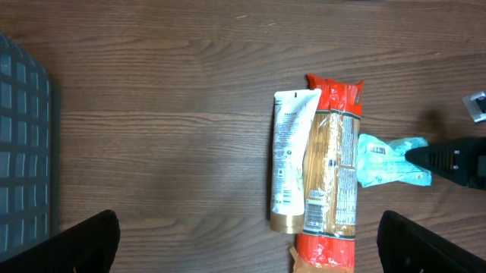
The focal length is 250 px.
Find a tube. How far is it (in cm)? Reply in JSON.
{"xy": [296, 102], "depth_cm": 37.3}
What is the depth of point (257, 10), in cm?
42.1
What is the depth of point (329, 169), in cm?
36.1
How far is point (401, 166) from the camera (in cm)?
37.7
